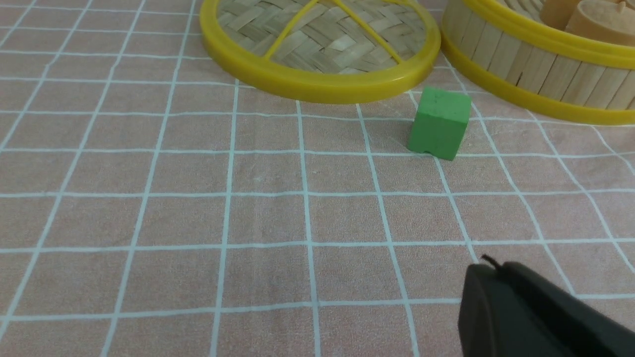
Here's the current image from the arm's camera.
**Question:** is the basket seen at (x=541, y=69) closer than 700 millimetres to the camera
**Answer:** Yes.

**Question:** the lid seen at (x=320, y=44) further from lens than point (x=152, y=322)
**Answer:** Yes.

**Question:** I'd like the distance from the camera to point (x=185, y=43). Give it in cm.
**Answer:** About 38.6 centimetres.

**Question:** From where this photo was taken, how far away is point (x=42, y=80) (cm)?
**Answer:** About 32.8 centimetres.

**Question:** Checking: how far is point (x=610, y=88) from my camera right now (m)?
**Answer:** About 0.345 metres.

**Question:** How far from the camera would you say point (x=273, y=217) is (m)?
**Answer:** About 0.261 metres.

